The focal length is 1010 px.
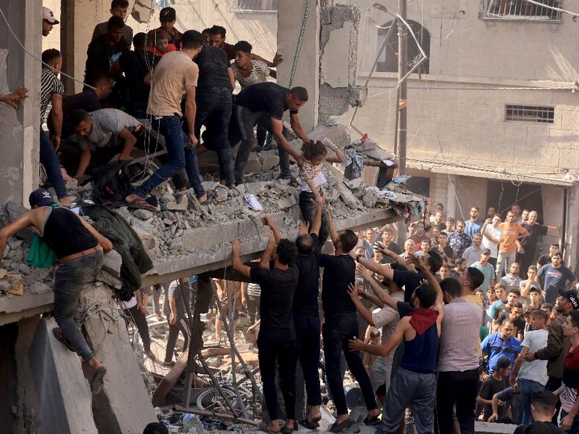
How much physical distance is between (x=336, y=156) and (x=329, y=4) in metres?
2.86

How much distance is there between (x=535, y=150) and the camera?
24.6 meters

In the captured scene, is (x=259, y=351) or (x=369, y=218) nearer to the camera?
(x=259, y=351)

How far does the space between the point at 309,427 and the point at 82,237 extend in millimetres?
3626

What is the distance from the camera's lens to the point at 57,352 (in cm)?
867

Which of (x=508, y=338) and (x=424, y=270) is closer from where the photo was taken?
(x=424, y=270)

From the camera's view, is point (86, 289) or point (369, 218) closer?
point (86, 289)

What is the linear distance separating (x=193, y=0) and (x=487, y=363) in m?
17.2

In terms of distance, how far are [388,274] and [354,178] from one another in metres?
3.71

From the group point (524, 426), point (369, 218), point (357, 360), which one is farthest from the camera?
point (369, 218)

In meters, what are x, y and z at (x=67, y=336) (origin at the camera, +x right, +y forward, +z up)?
(-1.89, 8.58, -1.02)

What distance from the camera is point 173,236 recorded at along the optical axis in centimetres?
1023

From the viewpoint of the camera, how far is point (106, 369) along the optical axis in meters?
9.00

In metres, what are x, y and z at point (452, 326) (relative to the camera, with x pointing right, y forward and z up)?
(1.56, 9.70, -1.05)

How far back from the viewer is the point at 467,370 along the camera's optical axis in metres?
9.78

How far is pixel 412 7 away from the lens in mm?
25962

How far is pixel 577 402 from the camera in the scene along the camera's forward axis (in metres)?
9.47

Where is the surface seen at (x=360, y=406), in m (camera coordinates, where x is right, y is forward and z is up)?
(0.77, 11.00, -2.06)

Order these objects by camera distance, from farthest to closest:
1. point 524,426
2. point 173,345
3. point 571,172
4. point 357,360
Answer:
point 571,172 > point 173,345 > point 357,360 > point 524,426

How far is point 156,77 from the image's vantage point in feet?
34.3

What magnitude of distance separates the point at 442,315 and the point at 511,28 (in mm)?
16474

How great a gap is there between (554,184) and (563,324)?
14.4 m

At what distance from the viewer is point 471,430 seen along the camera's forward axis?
393 inches
